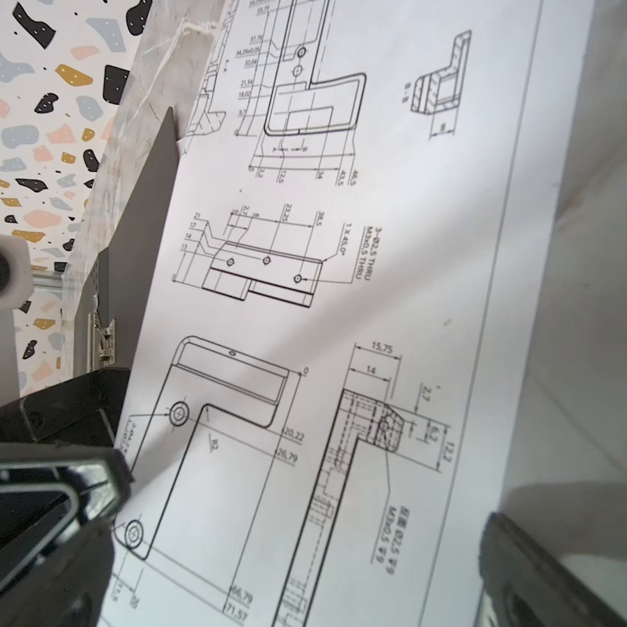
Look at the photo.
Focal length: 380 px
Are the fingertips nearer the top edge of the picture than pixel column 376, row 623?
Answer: Yes.
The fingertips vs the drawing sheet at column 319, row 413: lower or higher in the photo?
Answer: Lower.
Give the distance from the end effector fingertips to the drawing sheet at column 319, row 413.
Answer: 0.044 meters.
